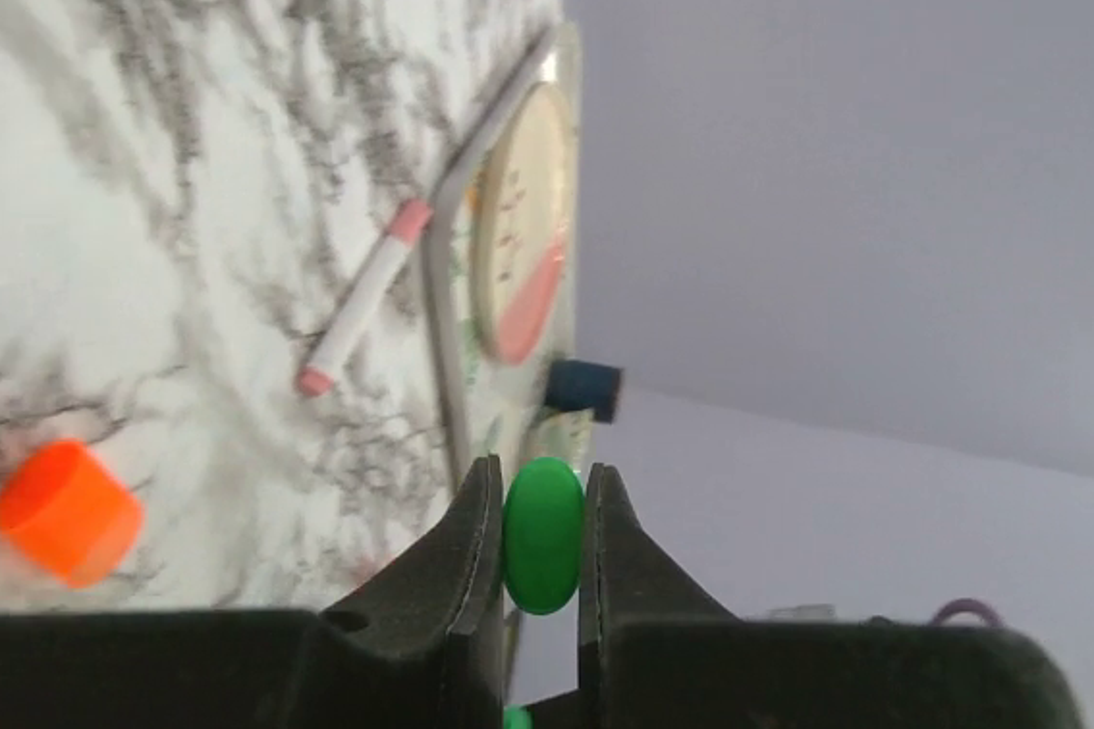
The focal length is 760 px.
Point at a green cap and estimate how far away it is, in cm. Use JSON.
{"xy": [545, 510], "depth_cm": 12.1}
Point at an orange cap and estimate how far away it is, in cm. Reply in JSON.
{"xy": [60, 510], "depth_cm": 17.6}
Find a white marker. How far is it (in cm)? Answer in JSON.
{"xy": [390, 255], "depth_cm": 35.1}
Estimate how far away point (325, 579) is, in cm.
36.4
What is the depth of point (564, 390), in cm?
81.7
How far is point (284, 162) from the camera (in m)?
0.264
